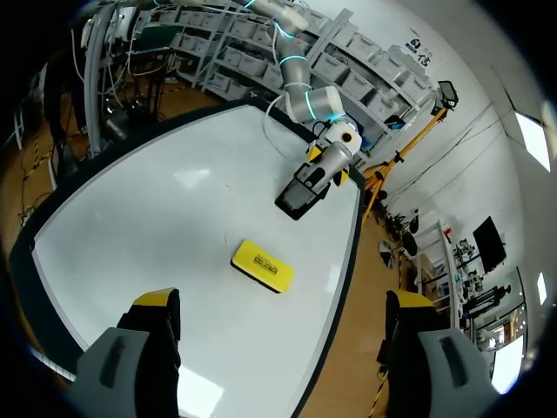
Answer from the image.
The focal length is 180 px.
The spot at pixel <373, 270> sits 1705 millimetres from the camera.
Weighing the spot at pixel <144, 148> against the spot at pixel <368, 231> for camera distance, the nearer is the spot at pixel <144, 148>.
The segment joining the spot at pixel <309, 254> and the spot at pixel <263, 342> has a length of 214 millimetres.
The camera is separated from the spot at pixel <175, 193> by 319 millimetres.
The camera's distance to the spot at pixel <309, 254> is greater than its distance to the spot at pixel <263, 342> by 149 millimetres.
